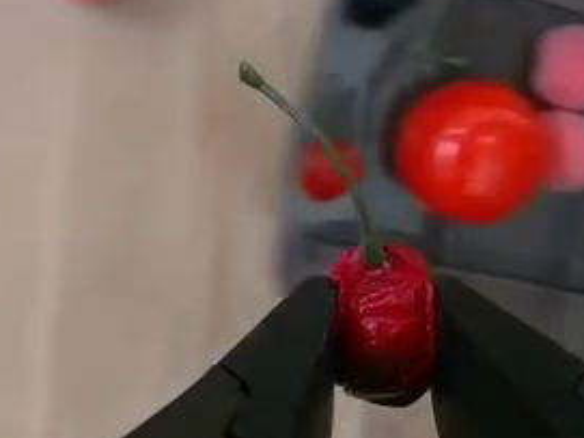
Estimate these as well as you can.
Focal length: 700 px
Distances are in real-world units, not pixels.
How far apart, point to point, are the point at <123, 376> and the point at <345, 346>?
About 8.8 inches
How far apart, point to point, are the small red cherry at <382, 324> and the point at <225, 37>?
About 7.9 inches
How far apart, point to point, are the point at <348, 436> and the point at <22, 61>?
About 8.3 inches
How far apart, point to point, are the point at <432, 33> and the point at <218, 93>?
About 3.5 inches
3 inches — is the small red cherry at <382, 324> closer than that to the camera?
No
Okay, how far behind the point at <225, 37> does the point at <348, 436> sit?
About 1.8 inches
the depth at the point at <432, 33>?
About 11.0 inches
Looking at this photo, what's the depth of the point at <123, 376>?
About 11.8 inches
